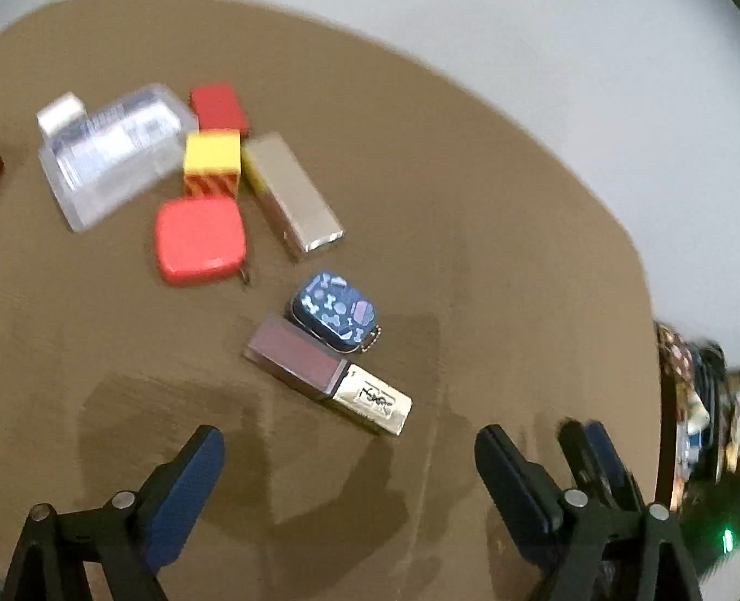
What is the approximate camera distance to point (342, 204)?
0.20m

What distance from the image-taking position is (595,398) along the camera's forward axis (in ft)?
0.83

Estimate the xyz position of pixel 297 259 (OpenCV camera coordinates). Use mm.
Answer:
(-36, -21, 166)

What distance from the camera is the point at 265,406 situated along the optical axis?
137 mm

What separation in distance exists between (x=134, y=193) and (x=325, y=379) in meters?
0.14

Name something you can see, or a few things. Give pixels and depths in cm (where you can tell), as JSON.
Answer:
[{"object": "brown table", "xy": [490, 271], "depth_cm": 23.4}, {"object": "silver-gold bar", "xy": [293, 197], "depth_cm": 16.2}, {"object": "yellow striped box", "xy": [212, 163], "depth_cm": 13.7}, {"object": "red rounded box", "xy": [201, 241], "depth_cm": 13.4}, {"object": "clear plastic container", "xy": [110, 151]}, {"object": "blue patterned tin", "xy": [334, 313], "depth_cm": 14.2}]

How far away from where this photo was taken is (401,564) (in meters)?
0.14

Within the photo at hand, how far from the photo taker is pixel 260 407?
0.14 m

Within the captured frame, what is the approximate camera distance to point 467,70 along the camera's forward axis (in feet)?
1.04

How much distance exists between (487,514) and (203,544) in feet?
0.53

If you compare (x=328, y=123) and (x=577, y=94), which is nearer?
(x=328, y=123)

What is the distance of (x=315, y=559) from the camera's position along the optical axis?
12.0cm

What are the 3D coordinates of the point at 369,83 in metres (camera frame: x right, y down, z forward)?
(0.003, -0.201, 0.264)

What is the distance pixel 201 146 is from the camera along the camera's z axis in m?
0.14

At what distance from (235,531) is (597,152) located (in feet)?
1.71

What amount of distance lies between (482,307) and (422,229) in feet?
0.21

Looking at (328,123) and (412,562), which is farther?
(328,123)

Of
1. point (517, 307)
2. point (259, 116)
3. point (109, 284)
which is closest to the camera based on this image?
point (109, 284)
